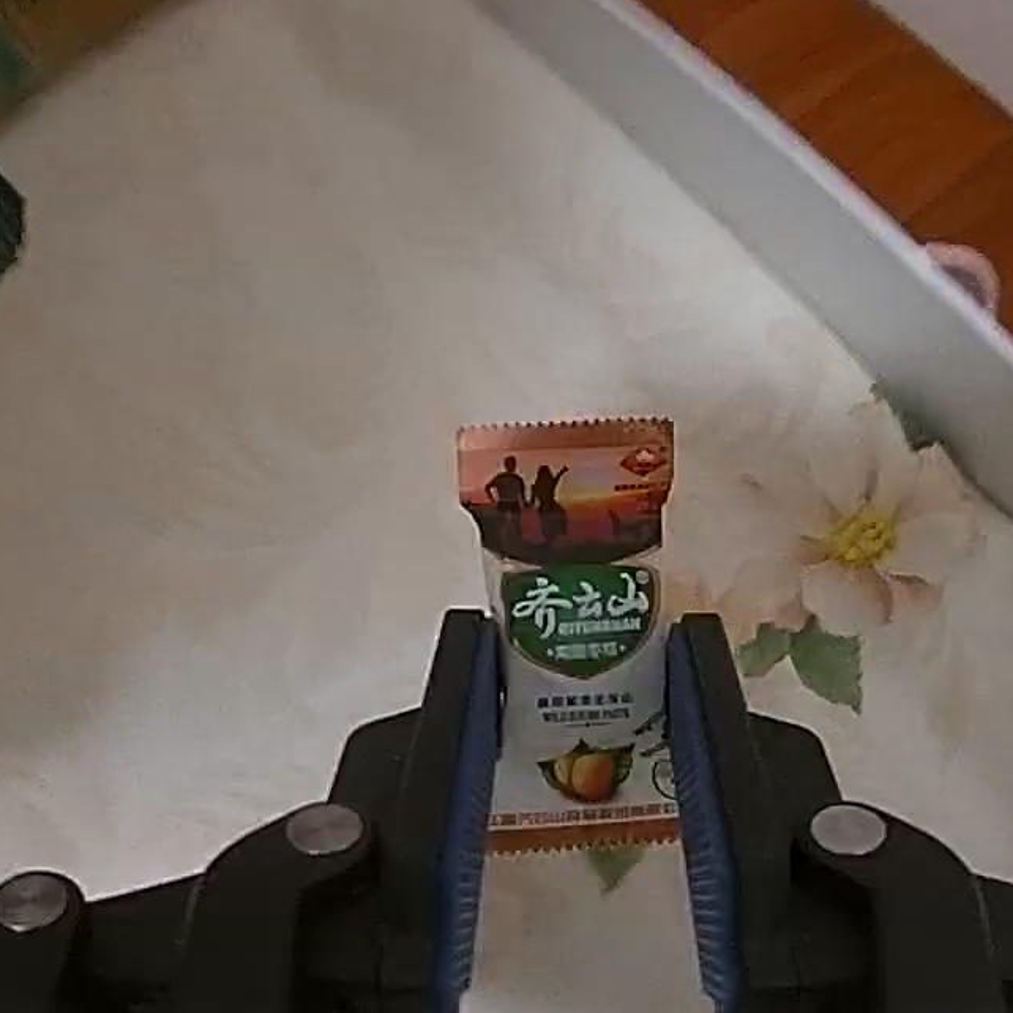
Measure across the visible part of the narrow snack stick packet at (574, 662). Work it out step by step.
Real span ~ 5.1 cm
Endpoints: (564, 423), (583, 844)
Span in the image = sqrt((583 - 564)**2 + (844 - 423)**2) = 421 px
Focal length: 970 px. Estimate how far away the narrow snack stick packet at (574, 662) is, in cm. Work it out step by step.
Depth = focal length * real span / span in the image = 970 * 5.1 / 421 = 11.8 cm
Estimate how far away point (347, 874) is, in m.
0.069
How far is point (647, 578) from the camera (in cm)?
11.1
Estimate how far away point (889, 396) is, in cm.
16.4
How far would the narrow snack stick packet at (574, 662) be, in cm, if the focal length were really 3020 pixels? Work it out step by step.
Depth = focal length * real span / span in the image = 3020 * 5.1 / 421 = 36.6 cm
